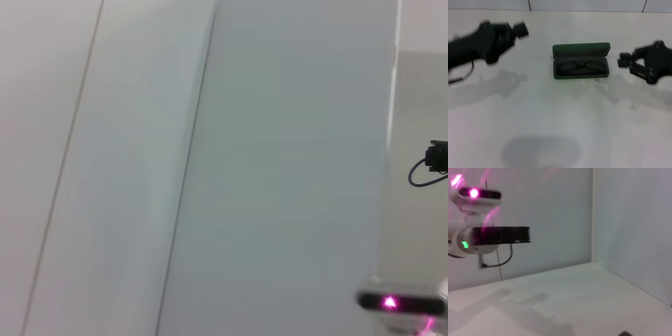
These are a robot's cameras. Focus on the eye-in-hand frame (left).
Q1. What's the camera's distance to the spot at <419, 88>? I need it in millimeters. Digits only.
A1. 2072

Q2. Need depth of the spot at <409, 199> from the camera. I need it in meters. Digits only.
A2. 1.957

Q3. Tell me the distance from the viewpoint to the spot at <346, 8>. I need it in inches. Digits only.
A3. 39.4

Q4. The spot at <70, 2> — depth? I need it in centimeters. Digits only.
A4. 61.7

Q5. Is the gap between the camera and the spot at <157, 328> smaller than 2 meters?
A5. Yes

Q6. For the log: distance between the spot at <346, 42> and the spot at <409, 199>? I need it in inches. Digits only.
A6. 45.8

